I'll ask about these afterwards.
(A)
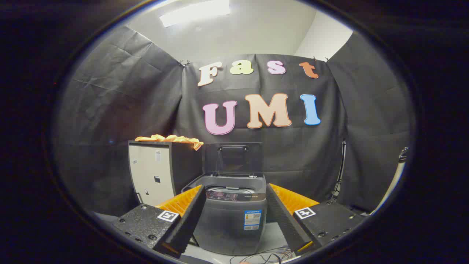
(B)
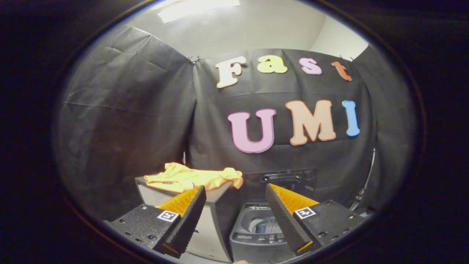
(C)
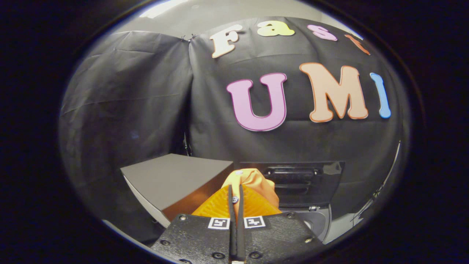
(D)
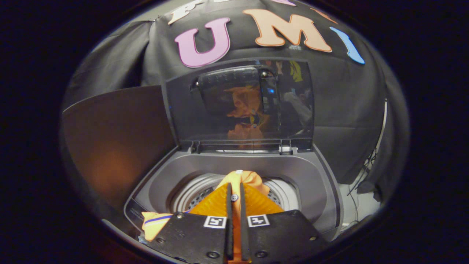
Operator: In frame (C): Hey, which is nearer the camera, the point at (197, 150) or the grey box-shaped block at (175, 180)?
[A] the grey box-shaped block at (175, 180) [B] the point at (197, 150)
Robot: A
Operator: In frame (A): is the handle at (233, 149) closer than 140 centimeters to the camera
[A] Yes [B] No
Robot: A
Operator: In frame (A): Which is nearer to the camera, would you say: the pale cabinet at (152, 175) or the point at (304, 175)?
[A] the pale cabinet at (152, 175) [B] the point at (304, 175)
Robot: A
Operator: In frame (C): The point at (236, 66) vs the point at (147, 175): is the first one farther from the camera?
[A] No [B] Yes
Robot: B
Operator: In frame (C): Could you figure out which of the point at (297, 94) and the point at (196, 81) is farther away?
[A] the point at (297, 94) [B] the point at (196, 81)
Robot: B
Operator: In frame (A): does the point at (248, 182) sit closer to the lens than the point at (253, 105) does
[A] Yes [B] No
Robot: A
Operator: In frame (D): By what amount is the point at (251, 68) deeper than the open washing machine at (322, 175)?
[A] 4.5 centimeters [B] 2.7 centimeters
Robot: A
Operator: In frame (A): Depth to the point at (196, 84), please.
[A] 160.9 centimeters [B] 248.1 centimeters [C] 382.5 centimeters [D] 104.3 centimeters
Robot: D
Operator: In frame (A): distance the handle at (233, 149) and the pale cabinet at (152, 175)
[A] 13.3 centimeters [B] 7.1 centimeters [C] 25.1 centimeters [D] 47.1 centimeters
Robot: D
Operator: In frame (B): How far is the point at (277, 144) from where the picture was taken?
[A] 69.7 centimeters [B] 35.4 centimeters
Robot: A
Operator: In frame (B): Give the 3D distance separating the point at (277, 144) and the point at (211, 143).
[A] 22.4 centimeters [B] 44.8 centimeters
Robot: B
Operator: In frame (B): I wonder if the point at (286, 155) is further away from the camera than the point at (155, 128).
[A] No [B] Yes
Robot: B
